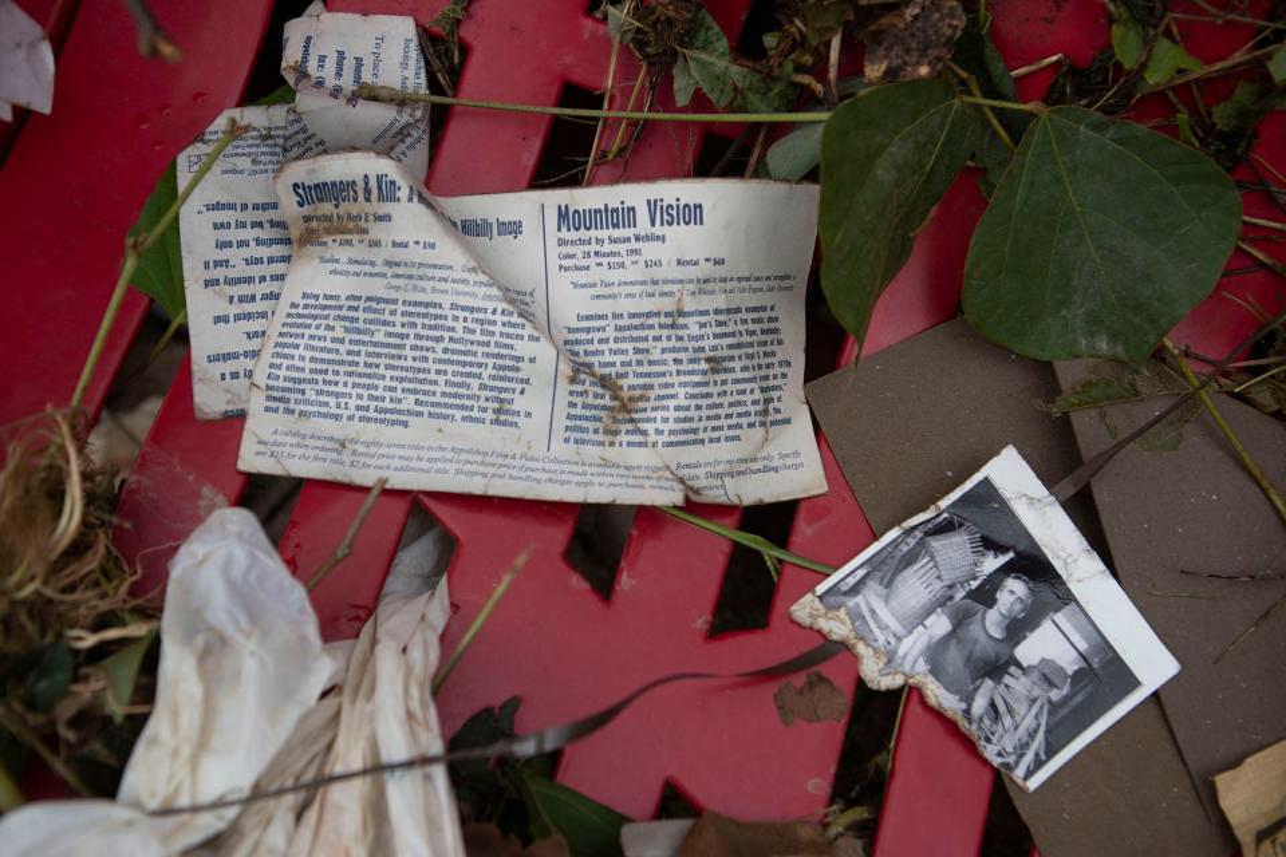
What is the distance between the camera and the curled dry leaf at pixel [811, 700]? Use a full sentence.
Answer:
In camera coordinates, the curled dry leaf at pixel [811, 700] has a depth of 322 mm.
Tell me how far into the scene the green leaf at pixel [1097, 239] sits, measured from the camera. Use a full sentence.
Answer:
Measured from the camera, the green leaf at pixel [1097, 239] is 305 mm away.
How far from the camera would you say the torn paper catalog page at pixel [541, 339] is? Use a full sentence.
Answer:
In this image, the depth of the torn paper catalog page at pixel [541, 339] is roughly 324 mm.
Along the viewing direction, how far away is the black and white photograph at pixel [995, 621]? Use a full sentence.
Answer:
From the lens, the black and white photograph at pixel [995, 621] is about 324 mm away.
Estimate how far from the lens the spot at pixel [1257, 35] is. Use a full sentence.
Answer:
The distance from the camera to the spot at pixel [1257, 35] is 321 mm.
